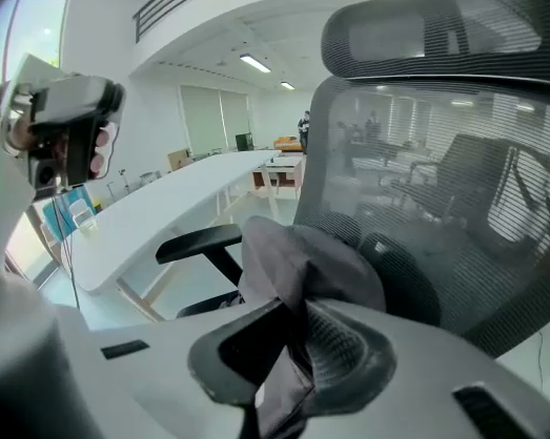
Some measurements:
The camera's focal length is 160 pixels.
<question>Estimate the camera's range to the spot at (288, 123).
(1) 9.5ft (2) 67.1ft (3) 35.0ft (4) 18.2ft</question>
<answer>(4) 18.2ft</answer>
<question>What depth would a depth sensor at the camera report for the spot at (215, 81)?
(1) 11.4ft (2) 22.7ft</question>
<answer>(1) 11.4ft</answer>
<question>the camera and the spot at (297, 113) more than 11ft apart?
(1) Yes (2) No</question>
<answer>(1) Yes</answer>
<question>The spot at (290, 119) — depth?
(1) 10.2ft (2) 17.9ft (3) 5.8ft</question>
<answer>(2) 17.9ft</answer>
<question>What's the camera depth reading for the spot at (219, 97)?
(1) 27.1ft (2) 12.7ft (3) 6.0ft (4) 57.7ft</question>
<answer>(2) 12.7ft</answer>
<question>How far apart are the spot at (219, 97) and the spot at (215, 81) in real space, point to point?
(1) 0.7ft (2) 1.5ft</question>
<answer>(2) 1.5ft</answer>
